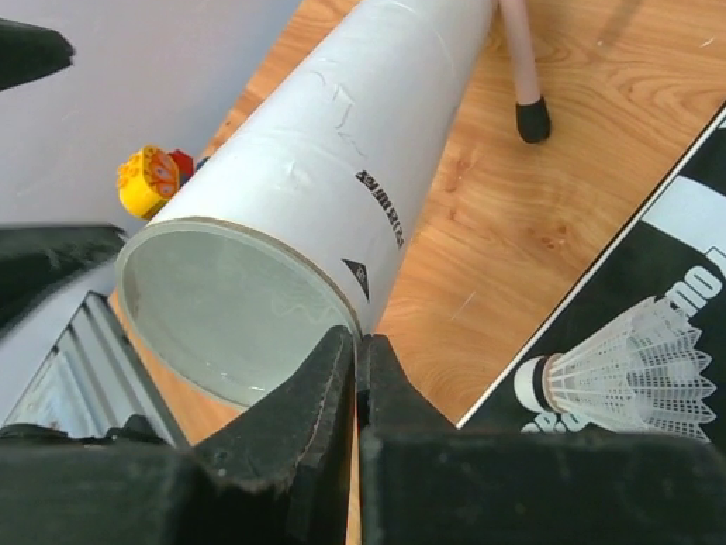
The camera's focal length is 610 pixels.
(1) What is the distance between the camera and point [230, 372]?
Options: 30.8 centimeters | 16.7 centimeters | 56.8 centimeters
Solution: 16.7 centimeters
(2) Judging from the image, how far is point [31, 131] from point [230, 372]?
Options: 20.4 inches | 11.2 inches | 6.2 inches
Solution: 20.4 inches
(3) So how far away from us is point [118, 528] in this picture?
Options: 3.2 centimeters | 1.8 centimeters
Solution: 3.2 centimeters
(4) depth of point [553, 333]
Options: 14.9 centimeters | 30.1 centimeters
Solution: 30.1 centimeters
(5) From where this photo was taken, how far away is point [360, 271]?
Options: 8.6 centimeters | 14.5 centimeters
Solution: 14.5 centimeters
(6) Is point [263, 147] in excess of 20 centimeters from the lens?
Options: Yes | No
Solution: No
